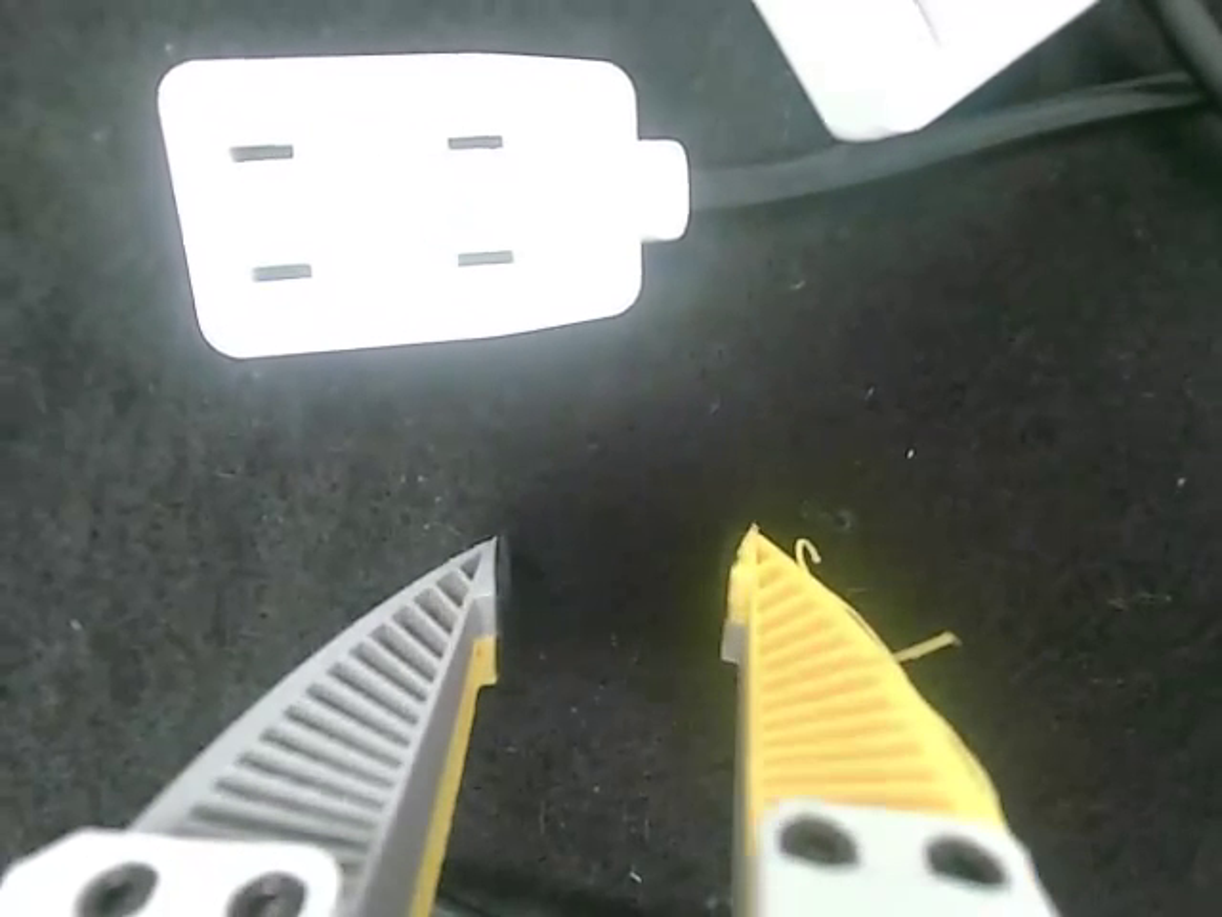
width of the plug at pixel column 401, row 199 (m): 0.029
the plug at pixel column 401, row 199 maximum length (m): 0.055
